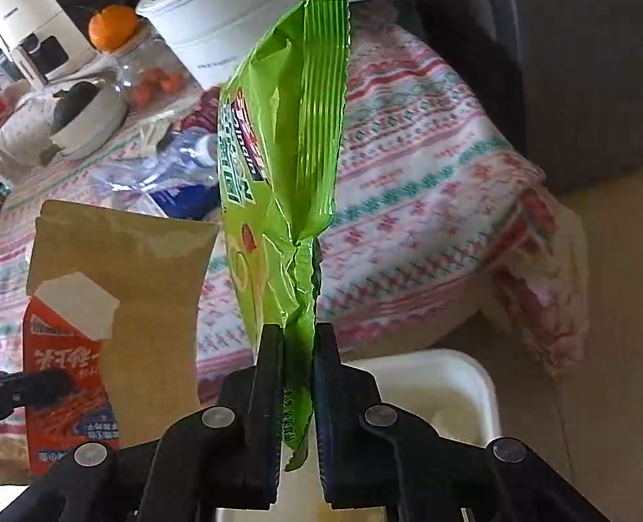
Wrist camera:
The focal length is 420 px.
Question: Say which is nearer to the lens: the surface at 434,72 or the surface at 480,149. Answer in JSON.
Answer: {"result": "surface at 480,149"}

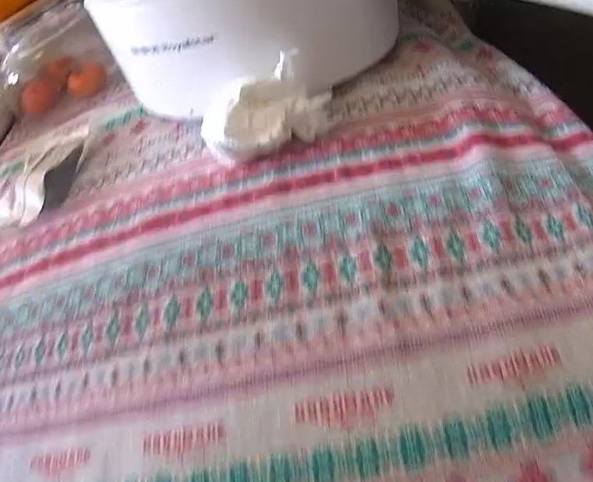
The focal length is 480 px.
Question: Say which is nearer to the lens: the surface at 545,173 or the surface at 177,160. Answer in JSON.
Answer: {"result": "surface at 545,173"}

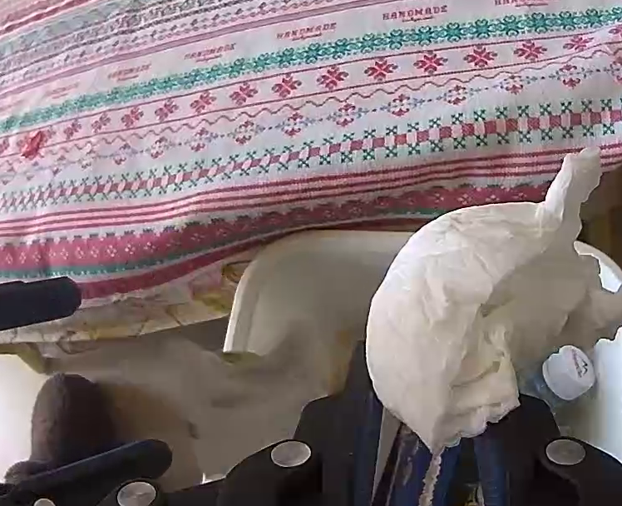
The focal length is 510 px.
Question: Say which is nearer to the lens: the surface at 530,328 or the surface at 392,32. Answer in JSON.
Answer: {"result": "surface at 530,328"}

